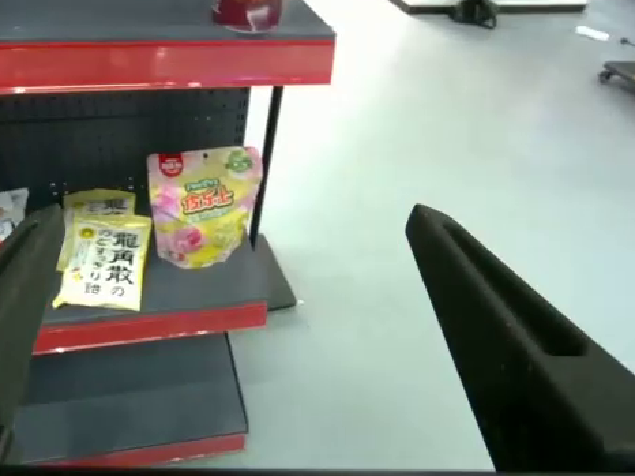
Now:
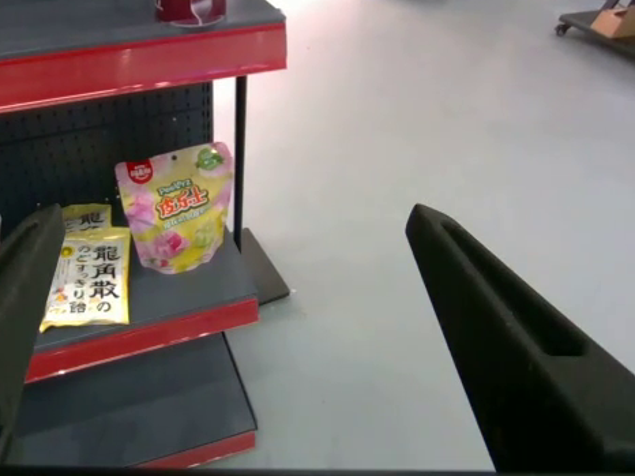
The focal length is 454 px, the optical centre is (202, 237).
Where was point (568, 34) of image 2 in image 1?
[612, 82]
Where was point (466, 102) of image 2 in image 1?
[498, 138]
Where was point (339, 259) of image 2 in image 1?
[350, 278]
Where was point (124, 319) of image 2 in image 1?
[135, 306]
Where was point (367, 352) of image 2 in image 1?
[366, 373]
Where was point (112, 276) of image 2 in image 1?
[129, 262]
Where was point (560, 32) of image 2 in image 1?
[604, 78]
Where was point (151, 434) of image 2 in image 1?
[144, 422]
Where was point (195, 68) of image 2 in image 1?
[238, 73]
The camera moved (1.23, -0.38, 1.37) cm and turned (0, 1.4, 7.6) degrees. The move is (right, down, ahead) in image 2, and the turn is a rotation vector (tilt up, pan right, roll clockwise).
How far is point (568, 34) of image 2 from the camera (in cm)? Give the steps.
Match in image 1: (612, 82)
Lens distortion: small
With the camera's turn undone = (612, 82) rotated by (0, -1.4, -7.6) degrees = (569, 34)
Disparity in x = 569 - 568 = 1 px, too small to triangulate
Estimated depth ~ 280.9 cm
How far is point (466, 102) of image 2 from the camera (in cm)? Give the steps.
Match in image 1: (498, 138)
Lens distortion: small
With the camera's turn undone = (498, 138) rotated by (0, -1.4, -7.6) degrees = (467, 103)
Disparity in x = 467 - 466 = 1 px, too small to triangulate
Estimated depth ~ 224.9 cm
